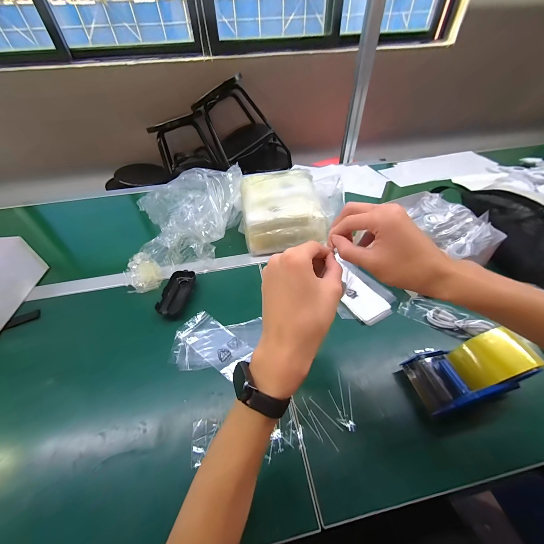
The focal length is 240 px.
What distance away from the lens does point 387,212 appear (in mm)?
235

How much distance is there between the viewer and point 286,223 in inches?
21.15

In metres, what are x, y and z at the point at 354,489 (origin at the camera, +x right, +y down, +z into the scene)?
(0.104, 0.272, 0.303)

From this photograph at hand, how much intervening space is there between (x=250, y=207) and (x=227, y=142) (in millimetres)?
1224

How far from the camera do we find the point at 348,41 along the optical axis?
1.409 metres

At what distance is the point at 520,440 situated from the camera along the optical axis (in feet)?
1.142

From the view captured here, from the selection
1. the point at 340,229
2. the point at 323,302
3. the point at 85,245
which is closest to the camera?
the point at 323,302

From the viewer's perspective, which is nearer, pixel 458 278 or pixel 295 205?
pixel 458 278

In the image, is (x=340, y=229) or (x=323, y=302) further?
(x=340, y=229)

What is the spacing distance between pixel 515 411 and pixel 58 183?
2.490 meters

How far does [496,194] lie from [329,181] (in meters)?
0.408

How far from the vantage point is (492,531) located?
81.0 cm

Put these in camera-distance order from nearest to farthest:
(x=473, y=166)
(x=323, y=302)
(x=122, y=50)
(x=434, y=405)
1. (x=323, y=302)
2. (x=434, y=405)
3. (x=473, y=166)
4. (x=122, y=50)

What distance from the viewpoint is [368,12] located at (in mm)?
675

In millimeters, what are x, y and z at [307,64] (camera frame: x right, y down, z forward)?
(226, -1340, 1557)

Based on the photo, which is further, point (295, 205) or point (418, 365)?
point (295, 205)

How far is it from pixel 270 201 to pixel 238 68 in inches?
59.59

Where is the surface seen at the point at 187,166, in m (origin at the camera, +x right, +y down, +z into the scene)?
(-0.513, -0.637, 1.461)

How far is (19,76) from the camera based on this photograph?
142.1 cm

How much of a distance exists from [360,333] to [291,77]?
188.3cm

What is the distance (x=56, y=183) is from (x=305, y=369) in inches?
90.46

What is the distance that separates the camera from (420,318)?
0.458m

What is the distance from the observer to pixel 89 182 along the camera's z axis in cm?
183.0
